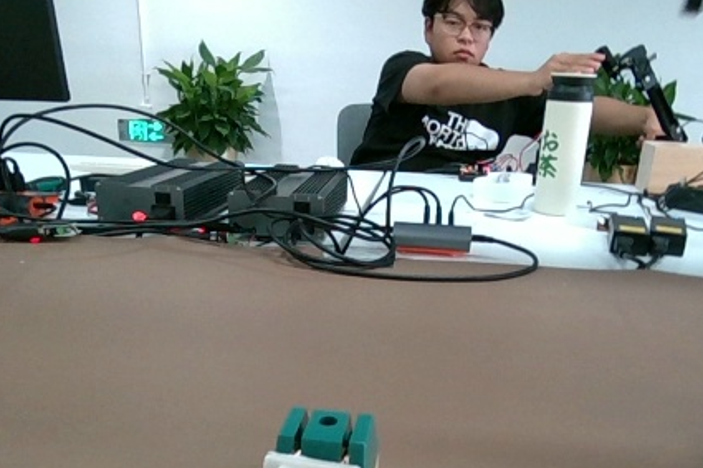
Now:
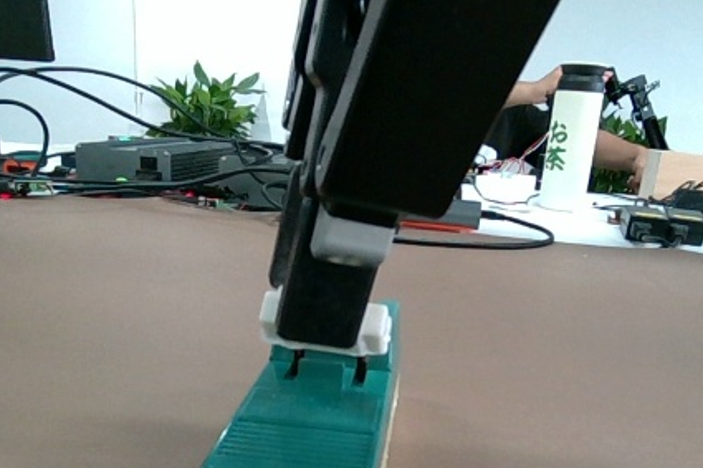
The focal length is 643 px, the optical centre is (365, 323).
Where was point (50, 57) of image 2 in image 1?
[66, 96]
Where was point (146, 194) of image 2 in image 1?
[162, 232]
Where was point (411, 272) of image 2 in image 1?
[402, 314]
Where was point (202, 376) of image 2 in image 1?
[221, 458]
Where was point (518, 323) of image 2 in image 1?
[489, 378]
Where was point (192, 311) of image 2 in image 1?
[210, 382]
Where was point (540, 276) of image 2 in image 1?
[517, 316]
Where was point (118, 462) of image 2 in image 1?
out of view
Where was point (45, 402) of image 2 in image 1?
out of view
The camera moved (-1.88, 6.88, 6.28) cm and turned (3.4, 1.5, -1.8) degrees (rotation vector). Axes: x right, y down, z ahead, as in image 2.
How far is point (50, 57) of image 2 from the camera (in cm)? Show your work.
Same point in image 1: (66, 96)
Lens distortion: small
Without the rotation = (66, 96) rotated by (-3.4, -1.5, 1.8) degrees = (58, 126)
Parallax in y = 126 - 57 = 69 px
Pixels from centre = 126 - 323 = -197 px
Depth = (focal length · move down - pixels from centre · move ahead) / parallax = (643 · 6.88 - (-197) · 6.28) / 69 = (4423.84 - (-1237.16)) / 69 = 5661 / 69 = 82.0 cm
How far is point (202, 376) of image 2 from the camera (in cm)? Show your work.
Same point in image 1: (221, 458)
Lens distortion: small
Without the rotation = (221, 458) rotated by (-3.4, -1.5, 1.8) degrees = (196, 494)
Parallax in y = 494 - 376 = 118 px
Pixels from centre = 494 - 323 = 171 px
Depth = (focal length · move down - pixels from centre · move ahead) / parallax = (643 · 6.88 - 171 · 6.28) / 118 = (4423.84 - 1073.88) / 118 = 3349.96 / 118 = 28.4 cm
